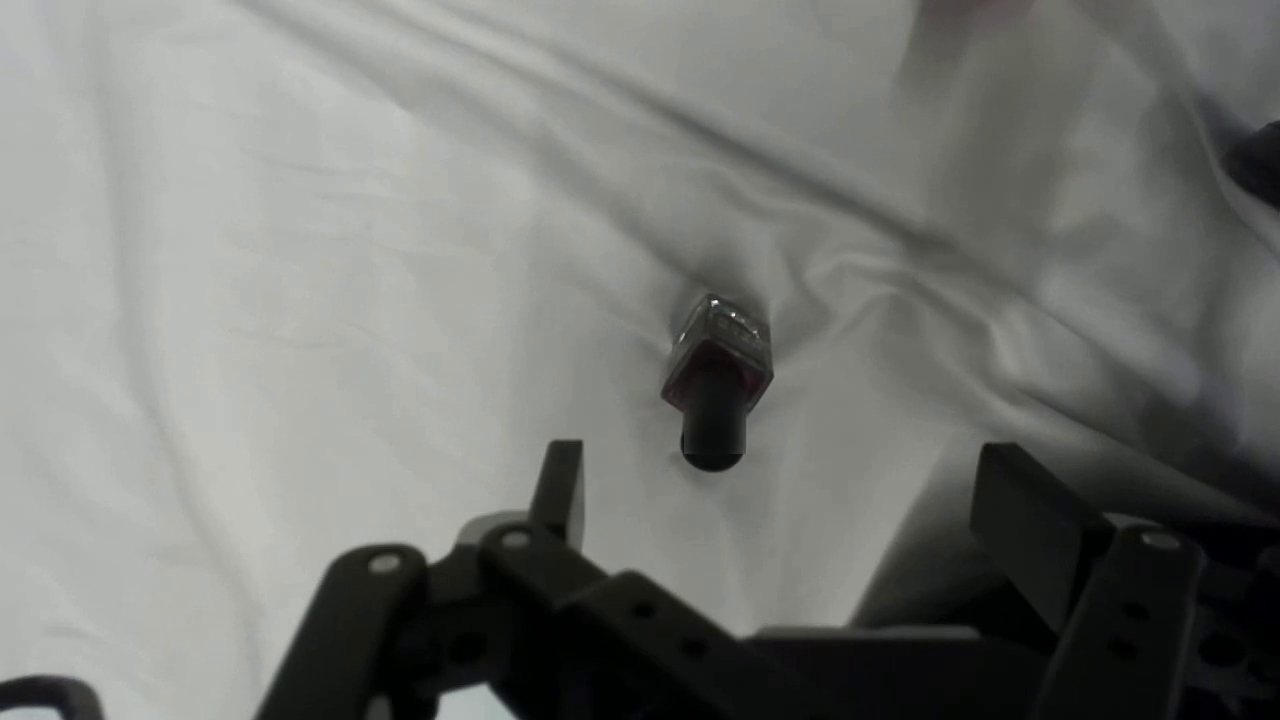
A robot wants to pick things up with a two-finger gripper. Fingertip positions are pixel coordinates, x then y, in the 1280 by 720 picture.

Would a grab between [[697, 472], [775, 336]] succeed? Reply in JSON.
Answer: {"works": true}

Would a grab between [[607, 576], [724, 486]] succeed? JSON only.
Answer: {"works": false, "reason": "misses"}

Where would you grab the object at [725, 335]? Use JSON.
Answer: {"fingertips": [[648, 380], [783, 395]]}

